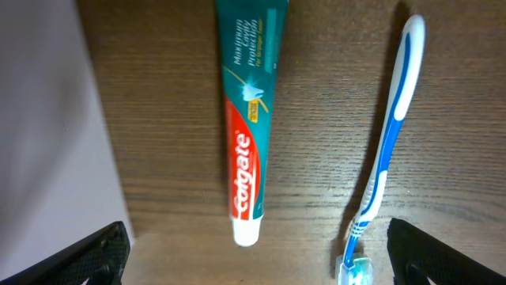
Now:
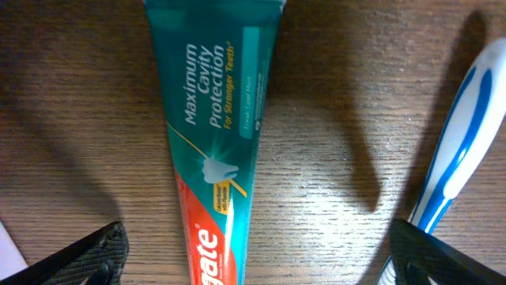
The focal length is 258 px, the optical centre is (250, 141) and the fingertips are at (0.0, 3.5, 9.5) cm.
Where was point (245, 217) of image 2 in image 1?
[267, 127]
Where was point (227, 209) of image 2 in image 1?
[256, 118]
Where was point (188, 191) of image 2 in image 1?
[233, 107]
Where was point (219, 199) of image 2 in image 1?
[251, 111]
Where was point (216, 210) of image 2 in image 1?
[249, 120]
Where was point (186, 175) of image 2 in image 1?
[232, 97]
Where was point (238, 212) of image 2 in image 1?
[263, 122]
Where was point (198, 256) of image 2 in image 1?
[236, 154]
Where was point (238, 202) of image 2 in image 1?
[263, 115]
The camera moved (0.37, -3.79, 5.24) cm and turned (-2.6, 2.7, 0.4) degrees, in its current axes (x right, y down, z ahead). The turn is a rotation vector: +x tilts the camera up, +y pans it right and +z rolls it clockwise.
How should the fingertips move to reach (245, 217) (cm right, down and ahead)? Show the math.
Match in image 1: (267, 127)
Lens distortion: small
With the camera's turn undone = (267, 127) rotated by (2.6, -2.7, -0.4) degrees = (255, 115)
Shift in y = 115 − 217 = -102 px
Pixels from centre = 115 − 141 = -26 px
Depth = (focal length × move down − pixels from centre × move ahead) ÷ shift = (258 × (-3.79) − (-26) × 5.24) ÷ (-102) = (-977.82 − (-136.24)) ÷ (-102) = -841.58 ÷ (-102) = 8.3 cm
Right of the camera = (x − centre x) × depth ÷ focal length = (245 − 250) × 8.3 ÷ 258 = -0.2 cm
Down from the camera = (y − centre y) × depth ÷ focal length = (217 − 141) × 8.3 ÷ 258 = 2.4 cm
Offset = (right, down, depth) − fingertips = (-0.2, 2.4, 8.3) − (0.0, 3.5, 9.5) = (-0.2, -1.1, -1.2) cm
Between the fingers? maybe
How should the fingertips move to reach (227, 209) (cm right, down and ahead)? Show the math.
Match in image 1: (256, 118)
Lens distortion: small
With the camera's turn undone = (256, 118) rotated by (2.6, -2.7, -0.4) degrees = (244, 106)
Shift in y = 106 − 209 = -103 px
Pixels from centre = 106 − 141 = -35 px
Depth = (focal length × move down − pixels from centre × move ahead) ÷ shift = (258 × (-3.79) − (-35) × 5.24) ÷ (-103) = (-977.82 − (-183.4)) ÷ (-103) = -794.42 ÷ (-103) = 7.7 cm
Right of the camera = (x − centre x) × depth ÷ focal length = (227 − 250) × 7.7 ÷ 258 = -0.7 cm
Down from the camera = (y − centre y) × depth ÷ focal length = (209 − 141) × 7.7 ÷ 258 = 2.0 cm
Offset = (right, down, depth) − fingertips = (-0.7, 2.0, 7.7) − (0.0, 3.5, 9.5) = (-0.7, -1.5, -1.8) cm
Between the fingers? no
